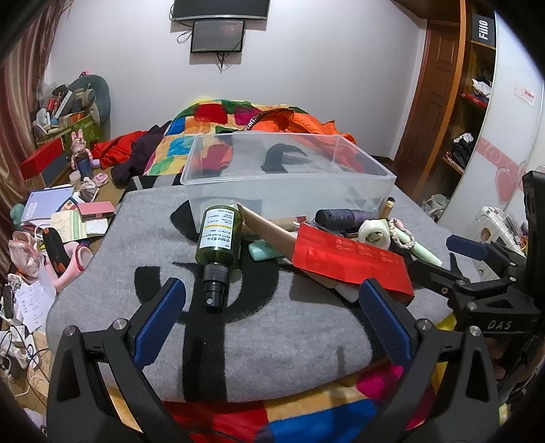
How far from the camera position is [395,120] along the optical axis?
194.4 cm

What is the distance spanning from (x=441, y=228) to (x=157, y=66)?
6.382ft

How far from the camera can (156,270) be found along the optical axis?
184mm

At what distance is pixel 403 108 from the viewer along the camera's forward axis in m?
1.842

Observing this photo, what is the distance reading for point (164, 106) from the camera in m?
1.406

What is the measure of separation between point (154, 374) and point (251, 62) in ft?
6.120

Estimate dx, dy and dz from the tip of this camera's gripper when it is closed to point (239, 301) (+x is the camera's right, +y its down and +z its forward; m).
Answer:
(-0.028, 0.035, 0.039)

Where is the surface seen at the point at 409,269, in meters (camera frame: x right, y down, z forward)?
(0.107, 0.039, 0.136)

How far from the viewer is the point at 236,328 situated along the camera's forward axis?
0.147 m

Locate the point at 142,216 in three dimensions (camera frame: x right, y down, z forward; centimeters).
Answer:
(-17.8, -0.5, 24.5)

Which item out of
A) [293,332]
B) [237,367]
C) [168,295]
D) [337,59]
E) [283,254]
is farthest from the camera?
[337,59]

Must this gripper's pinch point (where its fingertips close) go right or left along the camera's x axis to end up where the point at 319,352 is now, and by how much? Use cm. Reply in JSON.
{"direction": "right", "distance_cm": 3.6}

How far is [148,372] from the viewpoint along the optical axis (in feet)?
0.347

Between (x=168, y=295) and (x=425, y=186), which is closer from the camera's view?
(x=168, y=295)

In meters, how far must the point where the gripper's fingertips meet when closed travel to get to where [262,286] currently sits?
0.061

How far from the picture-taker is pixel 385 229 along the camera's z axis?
0.689 ft

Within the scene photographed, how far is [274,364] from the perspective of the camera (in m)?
0.127

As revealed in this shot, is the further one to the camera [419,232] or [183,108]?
[183,108]

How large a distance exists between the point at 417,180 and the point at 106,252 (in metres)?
2.461

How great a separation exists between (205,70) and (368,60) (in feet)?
4.926

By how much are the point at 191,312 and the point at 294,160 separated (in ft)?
0.983

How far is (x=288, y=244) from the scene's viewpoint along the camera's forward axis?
7.30 inches

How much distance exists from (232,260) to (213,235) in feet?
0.087

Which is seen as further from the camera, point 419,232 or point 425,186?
point 425,186

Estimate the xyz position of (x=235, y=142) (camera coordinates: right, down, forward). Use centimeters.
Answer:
(-6.0, -12.6, 32.1)

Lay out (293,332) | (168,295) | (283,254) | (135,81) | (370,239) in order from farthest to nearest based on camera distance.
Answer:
(135,81) → (370,239) → (283,254) → (293,332) → (168,295)

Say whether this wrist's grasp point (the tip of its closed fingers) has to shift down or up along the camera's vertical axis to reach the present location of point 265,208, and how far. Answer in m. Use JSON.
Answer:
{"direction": "up", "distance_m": 0.048}
